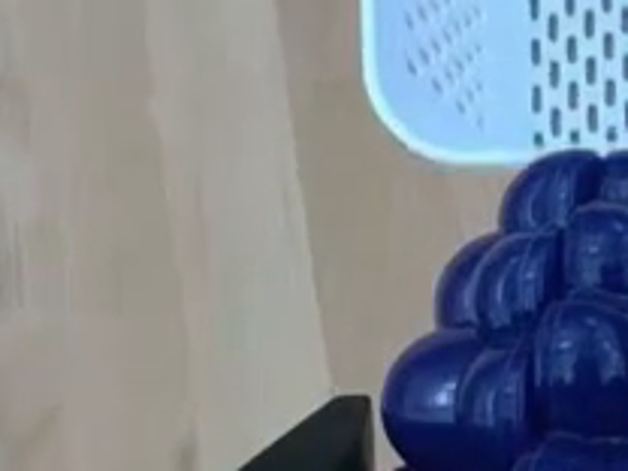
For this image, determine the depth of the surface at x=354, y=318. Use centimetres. About 30.3 centimetres from the camera.
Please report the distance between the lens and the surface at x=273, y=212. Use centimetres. Close to 32.0 centimetres.
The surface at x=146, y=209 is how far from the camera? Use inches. The depth is 13.3 inches.
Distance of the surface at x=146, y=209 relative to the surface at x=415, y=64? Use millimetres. It's about 136 millimetres.
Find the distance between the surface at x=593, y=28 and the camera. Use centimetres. Somewhere near 28.7 centimetres.
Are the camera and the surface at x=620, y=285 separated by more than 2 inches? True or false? True.
